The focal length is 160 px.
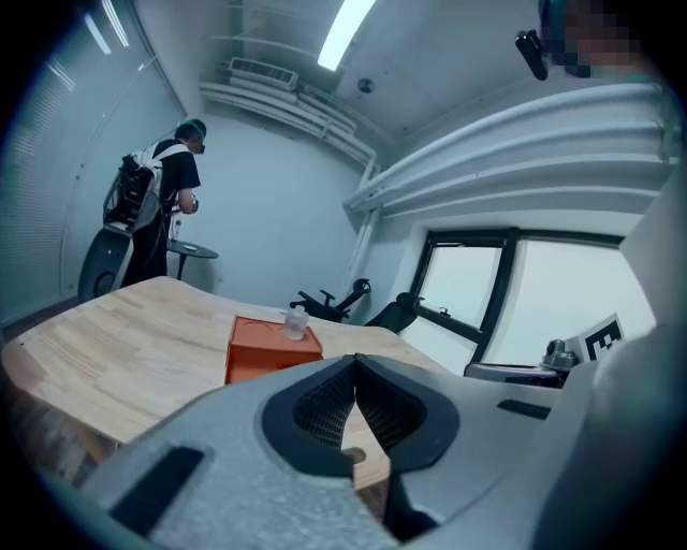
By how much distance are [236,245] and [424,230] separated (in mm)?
2376

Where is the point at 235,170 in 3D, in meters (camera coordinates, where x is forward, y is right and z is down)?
(1.707, -1.525, -1.415)

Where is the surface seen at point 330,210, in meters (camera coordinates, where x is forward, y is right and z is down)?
(2.350, -0.281, -0.984)

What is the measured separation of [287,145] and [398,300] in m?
2.579

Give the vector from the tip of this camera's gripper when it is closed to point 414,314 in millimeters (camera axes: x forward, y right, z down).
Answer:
(1103, 514, 257)

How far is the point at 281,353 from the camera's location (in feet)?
1.214

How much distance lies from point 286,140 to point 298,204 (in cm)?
103.8

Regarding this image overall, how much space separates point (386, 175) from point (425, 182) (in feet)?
1.189

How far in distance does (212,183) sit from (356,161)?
7.245ft

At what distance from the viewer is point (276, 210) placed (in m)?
2.039

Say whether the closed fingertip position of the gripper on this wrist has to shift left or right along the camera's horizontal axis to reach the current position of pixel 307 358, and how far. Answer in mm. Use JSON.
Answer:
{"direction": "left", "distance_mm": 121}

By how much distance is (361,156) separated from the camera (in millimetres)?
2082

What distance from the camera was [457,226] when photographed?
1386 millimetres

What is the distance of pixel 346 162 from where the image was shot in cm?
232.5

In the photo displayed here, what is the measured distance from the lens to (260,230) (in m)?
2.000

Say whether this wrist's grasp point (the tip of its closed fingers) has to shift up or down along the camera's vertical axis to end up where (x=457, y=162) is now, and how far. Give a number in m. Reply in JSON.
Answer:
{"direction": "up", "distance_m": 0.863}

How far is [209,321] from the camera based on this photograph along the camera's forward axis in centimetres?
43.9

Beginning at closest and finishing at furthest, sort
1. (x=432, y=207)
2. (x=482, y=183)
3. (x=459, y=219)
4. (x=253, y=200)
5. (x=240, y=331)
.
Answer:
(x=240, y=331) < (x=482, y=183) < (x=459, y=219) < (x=432, y=207) < (x=253, y=200)

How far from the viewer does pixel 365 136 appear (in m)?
2.134

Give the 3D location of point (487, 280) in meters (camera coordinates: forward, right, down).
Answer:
(1.124, 1.171, 0.050)

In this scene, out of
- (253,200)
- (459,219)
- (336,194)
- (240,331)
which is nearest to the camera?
(240,331)

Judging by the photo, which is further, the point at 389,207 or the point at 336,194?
the point at 336,194

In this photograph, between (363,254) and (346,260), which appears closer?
(363,254)

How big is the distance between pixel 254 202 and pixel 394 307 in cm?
217.0

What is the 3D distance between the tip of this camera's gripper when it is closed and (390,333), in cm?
102.3

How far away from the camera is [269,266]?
2131 millimetres

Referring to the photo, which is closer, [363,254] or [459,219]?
[459,219]
